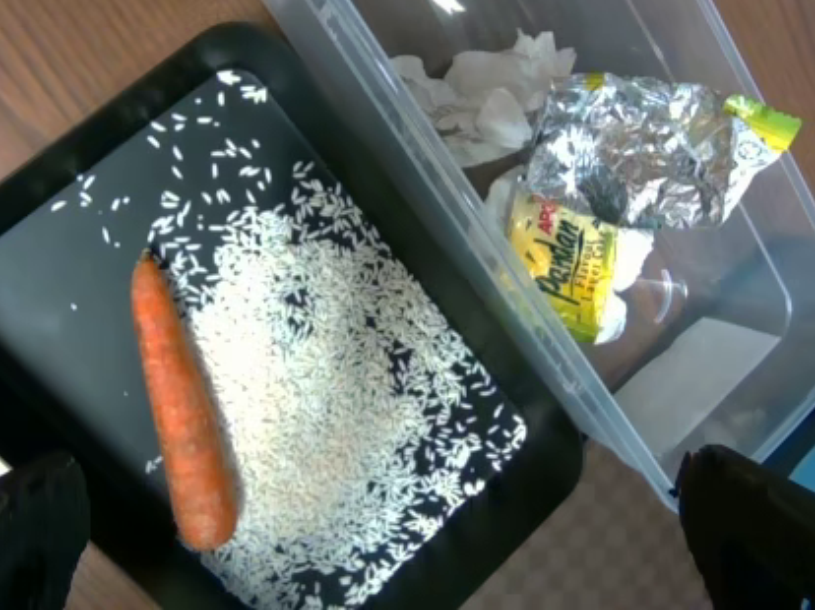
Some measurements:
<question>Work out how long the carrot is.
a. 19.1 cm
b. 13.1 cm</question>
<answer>b</answer>
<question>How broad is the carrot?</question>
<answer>2.4 cm</answer>
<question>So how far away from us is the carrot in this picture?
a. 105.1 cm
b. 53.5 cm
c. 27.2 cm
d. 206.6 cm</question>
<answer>c</answer>
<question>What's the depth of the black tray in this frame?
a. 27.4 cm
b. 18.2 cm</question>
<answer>a</answer>
